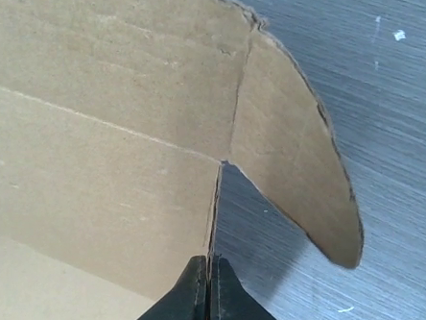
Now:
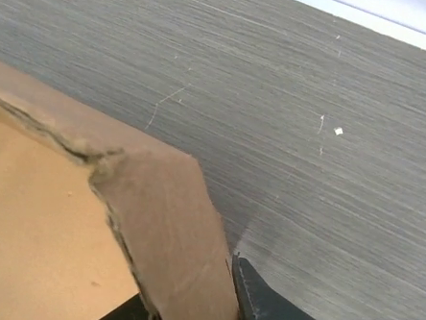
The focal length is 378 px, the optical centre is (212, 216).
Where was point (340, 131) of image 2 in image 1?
[401, 35]
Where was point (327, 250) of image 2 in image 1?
[385, 185]
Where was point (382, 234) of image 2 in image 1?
out of view
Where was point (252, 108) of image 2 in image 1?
[289, 19]
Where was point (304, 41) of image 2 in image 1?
out of view
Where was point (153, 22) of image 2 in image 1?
out of view
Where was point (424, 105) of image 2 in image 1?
out of view
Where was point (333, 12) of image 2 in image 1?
out of view
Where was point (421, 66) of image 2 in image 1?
out of view
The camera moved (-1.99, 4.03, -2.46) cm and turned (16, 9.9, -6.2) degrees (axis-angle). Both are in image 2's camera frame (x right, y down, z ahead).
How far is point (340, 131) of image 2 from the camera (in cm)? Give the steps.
In image 1: (401, 35)
Lens distortion: small
Corrected for the turn = (401, 35) rotated by (-16, -9.9, 6.2) degrees = (324, 174)
Disparity in y = 174 - 131 = 43 px
Pixels from centre = 174 - 216 = -42 px
Depth = (focal length * move down - pixels from centre * move ahead) / disparity = (378 * 4.03 - (-42) * (-2.46)) / 43 = (1523.34 - 103.32) / 43 = 1420.02 / 43 = 33.0 cm
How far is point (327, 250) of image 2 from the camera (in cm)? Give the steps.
In image 1: (385, 185)
Lens distortion: small
Corrected for the turn = (385, 185) rotated by (-16, -9.9, 6.2) degrees = (310, 305)
Disparity in y = 305 - 250 = 55 px
Pixels from centre = 305 - 216 = 89 px
Depth = (focal length * move down - pixels from centre * move ahead) / disparity = (378 * 4.03 - 89 * (-2.46)) / 55 = (1523.34 - (-218.94)) / 55 = 1742.28 / 55 = 31.7 cm
